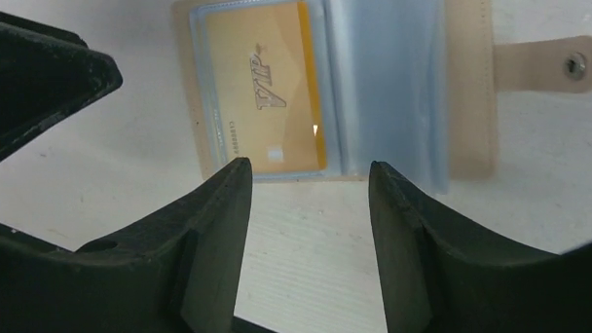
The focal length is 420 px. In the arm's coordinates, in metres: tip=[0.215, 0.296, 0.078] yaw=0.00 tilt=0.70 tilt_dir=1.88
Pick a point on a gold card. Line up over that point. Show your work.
Gold card: pixel (264, 70)
Going straight down, the gripper lands at: (343, 125)
Gap right in the image ≈ -0.043 m
Gap up in the image ≈ 0.026 m
Image right, in the arm's axes = (cos(yaw), sin(yaw)) = (cos(0.00), sin(0.00)) = (1.000, 0.000)
Image up, in the arm's axes = (-sin(yaw), cos(yaw)) = (0.000, 1.000)
Move = gap right × image right + gap up × image up = -0.043 × (1.000, 0.000) + 0.026 × (0.000, 1.000) = (-0.043, 0.026) m
Target = tip + move = (0.215, 0.296) + (-0.043, 0.026) = (0.172, 0.322) m
Length of the move = √((-0.043)² + 0.026²) = 0.050 m
Lined up already (within 0.02 m)? 0.050 ≥ 0.02, so no
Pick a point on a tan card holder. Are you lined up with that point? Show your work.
Tan card holder: pixel (556, 65)
Going straight down, the gripper lands at: (343, 125)
Gap right in the image ≈ 0.096 m
Gap up in the image ≈ 0.032 m
Image right, in the arm's axes = (cos(yaw), sin(yaw)) = (cos(0.00), sin(0.00)) = (1.000, 0.000)
Image up, in the arm's axes = (-sin(yaw), cos(yaw)) = (0.000, 1.000)
Move = gap right × image right + gap up × image up = 0.096 × (1.000, 0.000) + 0.032 × (0.000, 1.000) = (0.096, 0.032) m
Target = tip + move = (0.215, 0.296) + (0.096, 0.032) = (0.311, 0.328) m
Length of the move = √(0.096² + 0.032²) = 0.101 m
Lined up (within 0.02 m)? 0.101 ≥ 0.02, so no
